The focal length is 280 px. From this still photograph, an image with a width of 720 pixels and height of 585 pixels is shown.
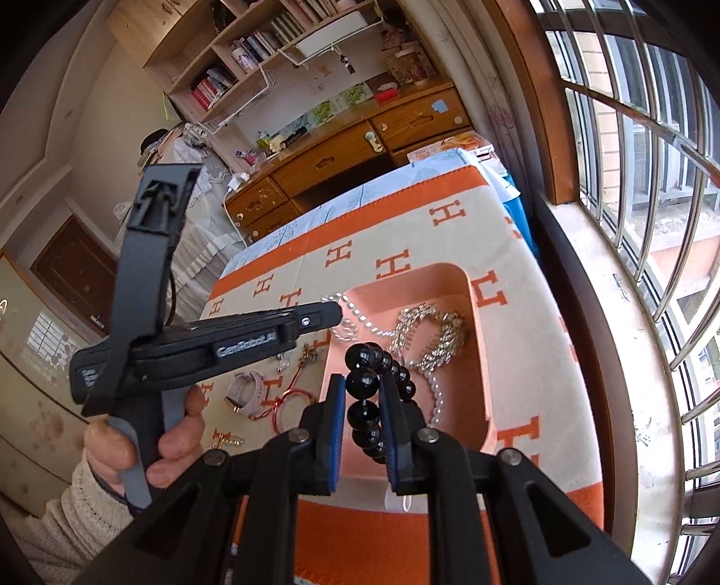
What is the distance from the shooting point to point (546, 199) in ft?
2.342

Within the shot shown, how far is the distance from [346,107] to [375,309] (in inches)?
56.63

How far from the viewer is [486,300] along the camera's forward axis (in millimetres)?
239

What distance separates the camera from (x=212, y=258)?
1.359 metres

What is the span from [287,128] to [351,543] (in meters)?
1.756

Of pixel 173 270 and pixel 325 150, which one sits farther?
pixel 173 270

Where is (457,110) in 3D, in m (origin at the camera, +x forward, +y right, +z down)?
(0.733, 0.338, -0.701)

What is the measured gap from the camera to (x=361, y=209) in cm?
47.6

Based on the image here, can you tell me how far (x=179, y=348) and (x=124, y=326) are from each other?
3.0 centimetres

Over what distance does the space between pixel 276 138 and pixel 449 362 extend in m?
1.569

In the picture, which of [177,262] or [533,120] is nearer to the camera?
[533,120]

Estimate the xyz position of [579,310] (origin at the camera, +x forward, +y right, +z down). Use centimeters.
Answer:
(63.1, 65.3, 0.2)

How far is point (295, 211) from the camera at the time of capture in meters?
1.201

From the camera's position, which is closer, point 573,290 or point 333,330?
point 333,330

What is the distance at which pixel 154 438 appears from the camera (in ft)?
0.341

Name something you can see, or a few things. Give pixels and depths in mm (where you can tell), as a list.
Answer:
- pale pink watch (250, 398): 330 mm
- black bead bracelet (367, 383)
- red bangle (290, 405)
- white pearl necklace (365, 322)
- pink tray (477, 315)

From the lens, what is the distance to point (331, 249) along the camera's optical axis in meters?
0.441

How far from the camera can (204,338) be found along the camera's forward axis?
0.330ft
